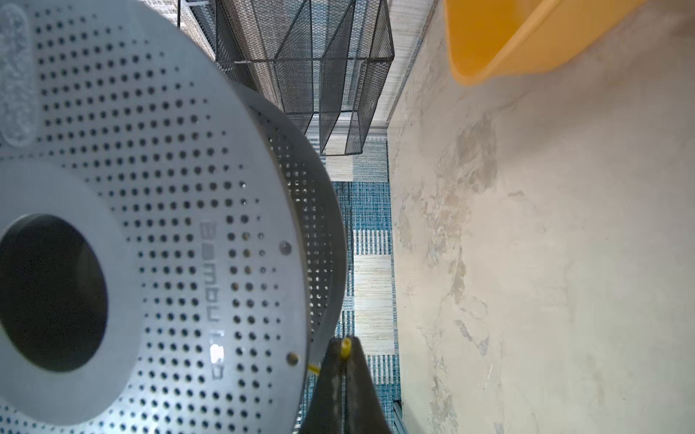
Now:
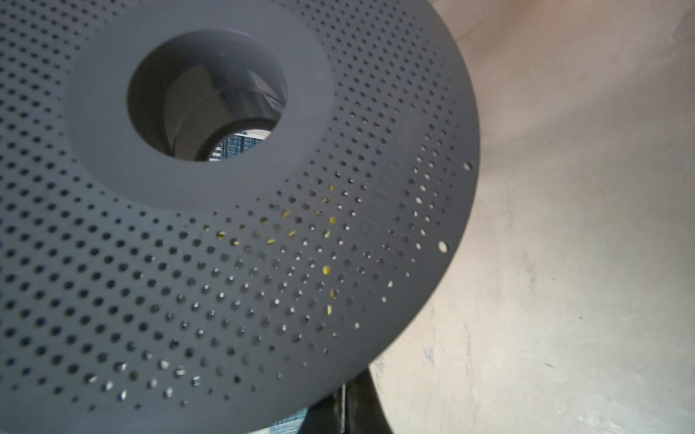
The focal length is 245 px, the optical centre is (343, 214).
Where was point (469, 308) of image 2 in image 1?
[536, 397]
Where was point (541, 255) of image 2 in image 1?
[608, 366]
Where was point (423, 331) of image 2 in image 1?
[492, 404]
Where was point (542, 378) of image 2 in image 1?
out of view
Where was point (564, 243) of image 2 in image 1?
[633, 362]
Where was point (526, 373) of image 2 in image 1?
out of view
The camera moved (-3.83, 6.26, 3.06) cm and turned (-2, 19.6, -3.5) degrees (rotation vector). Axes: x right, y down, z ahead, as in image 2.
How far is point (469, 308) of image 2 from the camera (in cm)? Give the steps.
In image 1: (536, 397)
Lens distortion: small, but non-square pixels can throw off triangulation
Estimated depth ≈ 21.6 cm
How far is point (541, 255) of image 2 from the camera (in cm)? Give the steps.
In image 1: (608, 366)
Lens distortion: small, but non-square pixels can throw off triangulation
Estimated depth ≈ 16.6 cm
